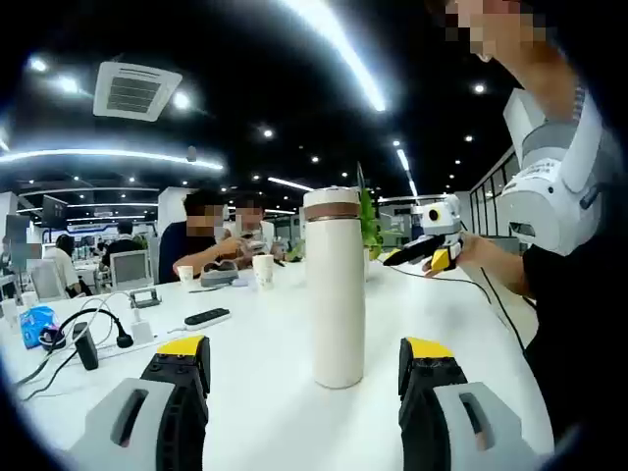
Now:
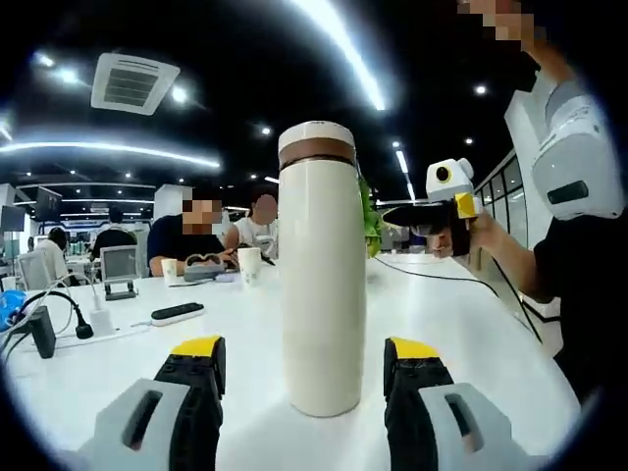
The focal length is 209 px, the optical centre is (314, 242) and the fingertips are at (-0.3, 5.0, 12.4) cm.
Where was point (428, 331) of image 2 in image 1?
[421, 324]
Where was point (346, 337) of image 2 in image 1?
[354, 333]
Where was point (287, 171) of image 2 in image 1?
[312, 224]
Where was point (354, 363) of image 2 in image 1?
[361, 347]
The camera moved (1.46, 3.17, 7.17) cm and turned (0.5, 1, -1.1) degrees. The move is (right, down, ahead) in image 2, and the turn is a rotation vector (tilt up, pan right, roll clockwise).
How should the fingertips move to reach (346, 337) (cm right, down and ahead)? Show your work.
Match in image 1: (354, 333)
Lens distortion: small
With the camera's turn undone = (354, 333) rotated by (-0.5, -1, 1.1) degrees = (349, 336)
Parallax in x = 349 - 346 = 3 px, too small to triangulate
Estimated depth ~ 12.8 cm
Right of the camera ~ 2.1 cm
Down from the camera ~ 6.4 cm
From the fingertips = (right, down, depth) - fingertips = (2.1, 6.4, 12.8) - (-0.3, 5.0, 12.4) = (2.4, 1.4, 0.4) cm
Would closing now pinch that exact spot? maybe
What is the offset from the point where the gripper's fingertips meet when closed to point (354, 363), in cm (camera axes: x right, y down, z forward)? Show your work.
Match in image 1: (361, 347)
Lens distortion: too large to triangulate
Estimated depth ~ 13.2 cm
Right of the camera ~ 2.9 cm
Down from the camera ~ 8.9 cm
From the fingertips = (right, down, depth) - fingertips = (2.9, 8.9, 13.2) - (-0.3, 5.0, 12.4) = (3.2, 3.9, 0.8) cm
Would closing now pinch that exact spot? no
